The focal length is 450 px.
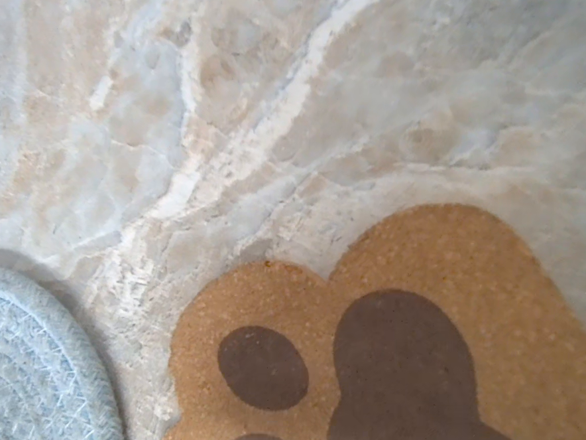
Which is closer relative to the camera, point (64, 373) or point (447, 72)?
point (447, 72)

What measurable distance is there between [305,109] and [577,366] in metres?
0.082

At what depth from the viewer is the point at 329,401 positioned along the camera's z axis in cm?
10.4

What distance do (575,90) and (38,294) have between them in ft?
0.504

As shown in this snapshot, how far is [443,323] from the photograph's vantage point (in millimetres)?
96

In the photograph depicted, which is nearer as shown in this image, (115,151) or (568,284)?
(568,284)

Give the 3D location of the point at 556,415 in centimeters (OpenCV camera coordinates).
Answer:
(5.4, 3.8, 8.7)

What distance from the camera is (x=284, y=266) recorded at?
111 mm

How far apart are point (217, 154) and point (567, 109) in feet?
0.276

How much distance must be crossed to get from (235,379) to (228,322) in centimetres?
1.4

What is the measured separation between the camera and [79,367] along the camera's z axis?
5.20 inches

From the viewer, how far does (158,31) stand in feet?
0.444

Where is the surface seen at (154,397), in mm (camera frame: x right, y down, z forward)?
(-42, 51, 130)

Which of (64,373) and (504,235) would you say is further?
(64,373)

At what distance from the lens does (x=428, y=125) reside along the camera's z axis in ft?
0.350

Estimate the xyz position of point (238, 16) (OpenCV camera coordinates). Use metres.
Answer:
(-0.015, -0.049, 0.126)

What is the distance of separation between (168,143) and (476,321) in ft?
0.309

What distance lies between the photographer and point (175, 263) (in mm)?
130

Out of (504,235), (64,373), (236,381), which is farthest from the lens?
(64,373)

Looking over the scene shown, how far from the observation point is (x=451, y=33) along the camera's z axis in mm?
106

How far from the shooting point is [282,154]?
120mm

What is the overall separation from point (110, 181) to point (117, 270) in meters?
0.025

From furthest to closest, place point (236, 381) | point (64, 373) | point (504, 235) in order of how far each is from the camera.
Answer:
point (64, 373), point (236, 381), point (504, 235)
